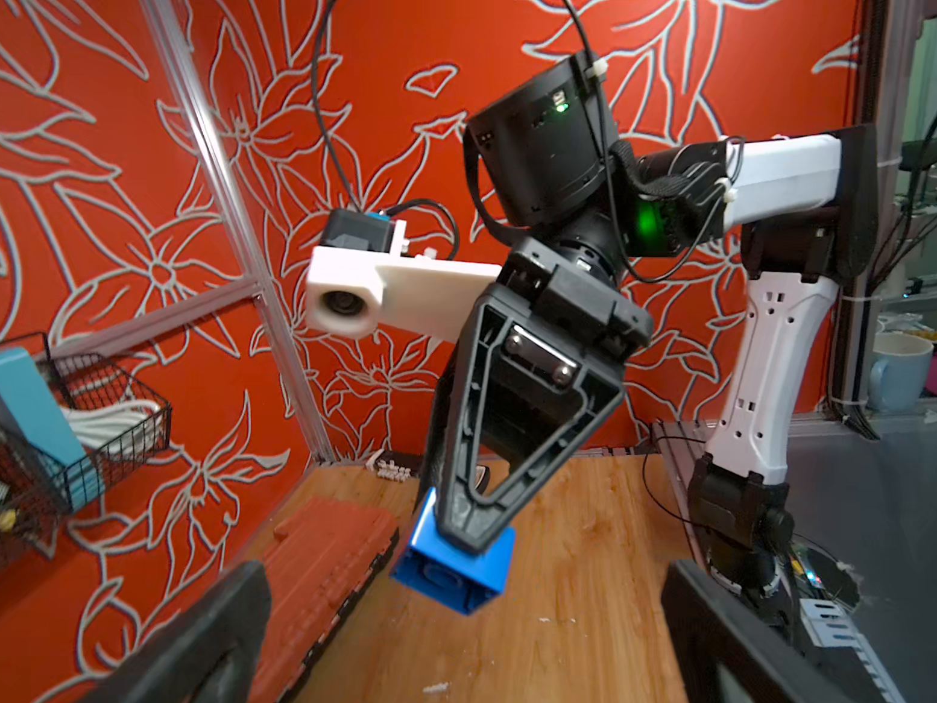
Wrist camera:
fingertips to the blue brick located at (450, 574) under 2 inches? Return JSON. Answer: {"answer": true}
